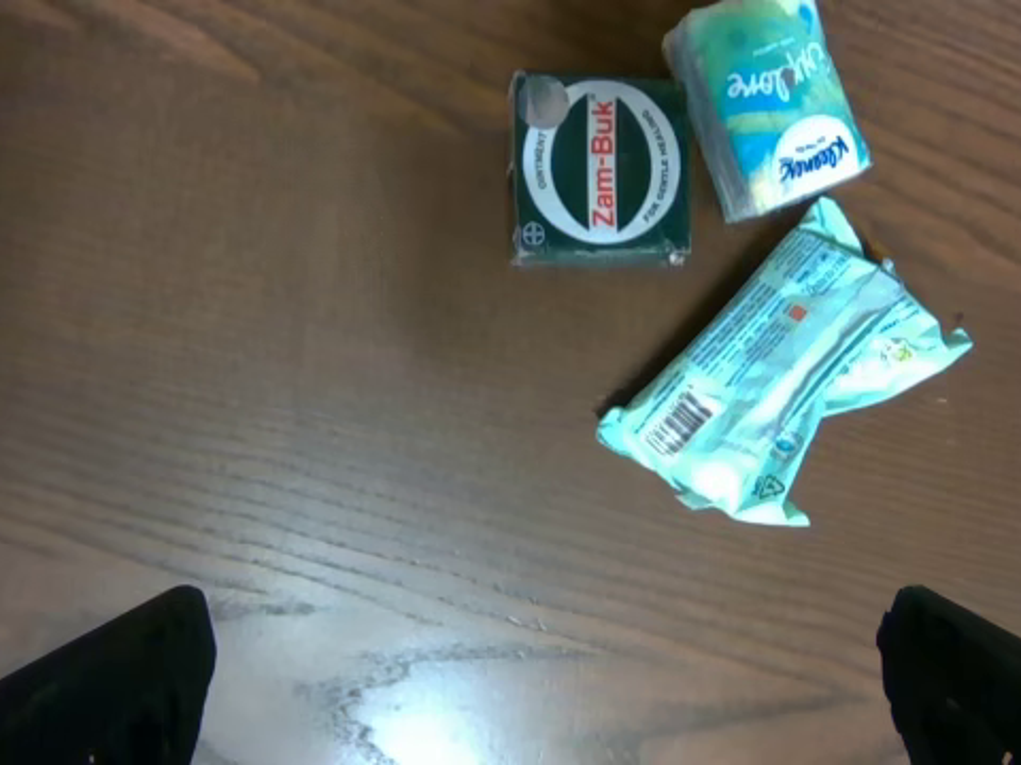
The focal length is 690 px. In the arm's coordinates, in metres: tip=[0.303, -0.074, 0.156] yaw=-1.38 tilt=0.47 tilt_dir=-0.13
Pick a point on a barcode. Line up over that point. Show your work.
Barcode: pixel (688, 417)
Where the gripper would land: (468, 469)
Error right in the picture ~ 0.074 m
Error up in the picture ~ 0.021 m
Picture right, in the arm's axes = (cos(yaw), sin(yaw)) = (cos(-1.38), sin(-1.38)) = (0.190, -0.982)
Picture up, in the arm's axes = (-sin(yaw), cos(yaw)) = (0.982, 0.190)
Move = error right * picture right + error up * picture up = 0.074 * (0.190, -0.982) + 0.021 * (0.982, 0.190) = (0.035, -0.069) m
Target = tip + move = (0.303, -0.074) + (0.035, -0.069) = (0.338, -0.143) m
Distance to move = sqrt(0.035**2 + (-0.069)**2) = 0.077 m
Already lined up (within 0.02 m)? 0.077 >= 0.02, so no
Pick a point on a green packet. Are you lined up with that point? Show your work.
Green packet: pixel (824, 341)
Where the gripper would land: (468, 469)
Error right in the picture ~ 0.120 m
Error up in the picture ~ 0.048 m
Picture right, in the arm's axes = (cos(yaw), sin(yaw)) = (cos(-1.38), sin(-1.38)) = (0.190, -0.982)
Picture up, in the arm's axes = (-sin(yaw), cos(yaw)) = (0.982, 0.190)
Move = error right * picture right + error up * picture up = 0.120 * (0.190, -0.982) + 0.048 * (0.982, 0.190) = (0.070, -0.109) m
Target = tip + move = (0.303, -0.074) + (0.070, -0.109) = (0.373, -0.183) m
Distance to move = sqrt(0.070**2 + (-0.109)**2) = 0.130 m
Lined up (within 0.02 m)? 0.130 >= 0.02, so no
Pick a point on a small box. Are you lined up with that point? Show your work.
Small box: pixel (603, 126)
Where the gripper would land: (468, 469)
Error right in the picture ~ 0.042 m
Error up in the picture ~ 0.121 m
Picture right, in the arm's axes = (cos(yaw), sin(yaw)) = (cos(-1.38), sin(-1.38)) = (0.190, -0.982)
Picture up, in the arm's axes = (-sin(yaw), cos(yaw)) = (0.982, 0.190)
Move = error right * picture right + error up * picture up = 0.042 * (0.190, -0.982) + 0.121 * (0.982, 0.190) = (0.127, -0.018) m
Target = tip + move = (0.303, -0.074) + (0.127, -0.018) = (0.430, -0.092) m
Distance to move = sqrt(0.127**2 + (-0.018)**2) = 0.128 m
Lined up (within 0.02 m)? 0.128 >= 0.02, so no
